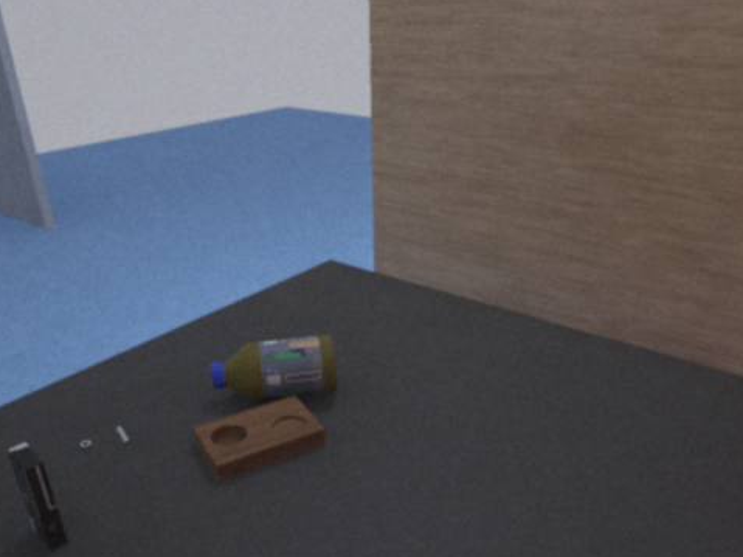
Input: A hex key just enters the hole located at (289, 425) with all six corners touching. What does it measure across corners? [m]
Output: 0.038
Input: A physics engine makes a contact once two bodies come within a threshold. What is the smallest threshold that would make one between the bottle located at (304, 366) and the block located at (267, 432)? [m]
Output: 0.009
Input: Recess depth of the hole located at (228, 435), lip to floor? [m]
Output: 0.014
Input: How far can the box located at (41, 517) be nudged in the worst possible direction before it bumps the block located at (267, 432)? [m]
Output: 0.140
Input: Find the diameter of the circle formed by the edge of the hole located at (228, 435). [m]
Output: 0.038
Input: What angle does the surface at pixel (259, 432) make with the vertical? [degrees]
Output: 90
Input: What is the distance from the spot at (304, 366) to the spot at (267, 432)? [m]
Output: 0.094
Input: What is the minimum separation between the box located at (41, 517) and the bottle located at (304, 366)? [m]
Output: 0.215
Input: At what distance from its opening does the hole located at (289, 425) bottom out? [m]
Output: 0.004
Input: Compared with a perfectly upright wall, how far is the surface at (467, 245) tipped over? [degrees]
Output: 0
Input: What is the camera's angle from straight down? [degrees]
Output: 67
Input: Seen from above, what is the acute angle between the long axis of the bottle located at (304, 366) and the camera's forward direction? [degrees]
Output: 80
